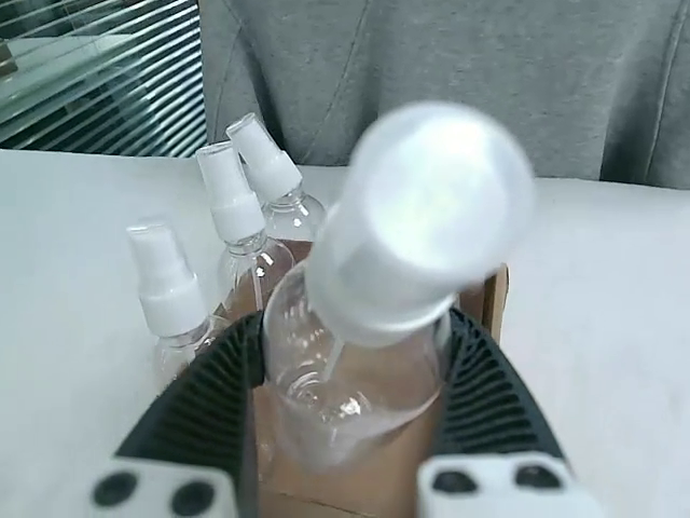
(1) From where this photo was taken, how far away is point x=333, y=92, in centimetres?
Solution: It's roughly 48 centimetres from the lens.
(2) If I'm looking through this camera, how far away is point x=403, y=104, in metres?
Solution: Maybe 0.44 metres.
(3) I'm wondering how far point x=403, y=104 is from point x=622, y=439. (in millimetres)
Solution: Straight line: 315 millimetres.
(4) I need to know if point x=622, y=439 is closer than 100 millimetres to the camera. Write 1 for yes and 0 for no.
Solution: 0
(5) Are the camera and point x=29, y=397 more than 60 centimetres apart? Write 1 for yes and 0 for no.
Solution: 0
